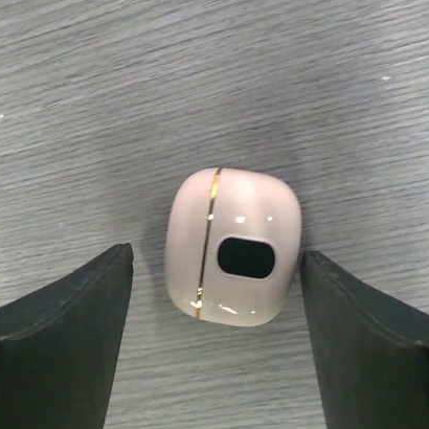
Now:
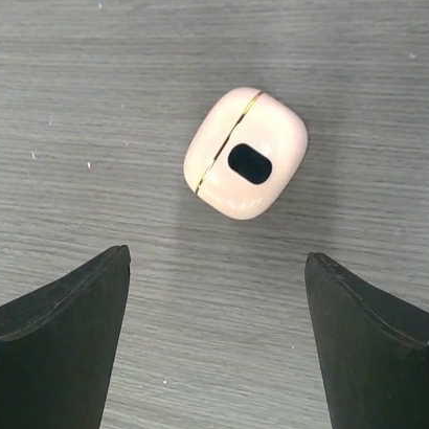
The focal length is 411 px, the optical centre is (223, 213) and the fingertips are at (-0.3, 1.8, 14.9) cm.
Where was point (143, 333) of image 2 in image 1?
out of view
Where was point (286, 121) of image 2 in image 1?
[269, 191]
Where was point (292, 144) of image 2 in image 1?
[286, 216]
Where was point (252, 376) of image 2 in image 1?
out of view
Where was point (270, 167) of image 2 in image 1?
[272, 252]
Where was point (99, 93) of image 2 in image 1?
[29, 217]
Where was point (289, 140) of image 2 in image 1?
[281, 212]
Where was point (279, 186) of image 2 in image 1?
[289, 270]
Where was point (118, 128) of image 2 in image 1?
[63, 251]
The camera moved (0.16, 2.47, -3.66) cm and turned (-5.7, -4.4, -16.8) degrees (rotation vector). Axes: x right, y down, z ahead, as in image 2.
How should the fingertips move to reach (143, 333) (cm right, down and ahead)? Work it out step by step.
Match in image 1: out of view, so can't triangulate
Depth ≈ 22.2 cm
Right of the camera = (x - centre x) × depth / focal length = (143 - 223) × 22.2 / 411 = -4.3 cm
Down from the camera = (y - centre y) × depth / focal length = (333 - 213) × 22.2 / 411 = 6.5 cm
Offset = (right, down, depth) - fingertips = (-4.3, 6.5, 22.2) - (-0.3, 1.8, 14.9) = (-4.0, 4.7, 7.3) cm
If I closed now, would that point be between the fingertips? no
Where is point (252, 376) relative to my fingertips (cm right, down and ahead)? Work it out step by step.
Match in image 1: out of view, so can't triangulate
Depth ≈ 21.0 cm
Right of the camera = (x - centre x) × depth / focal length = (252 - 223) × 21.0 / 411 = 1.5 cm
Down from the camera = (y - centre y) × depth / focal length = (376 - 213) × 21.0 / 411 = 8.3 cm
Offset = (right, down, depth) - fingertips = (1.5, 8.3, 21.0) - (-0.3, 1.8, 14.9) = (1.8, 6.5, 6.1) cm
If I closed now, would that point be between the fingertips? no
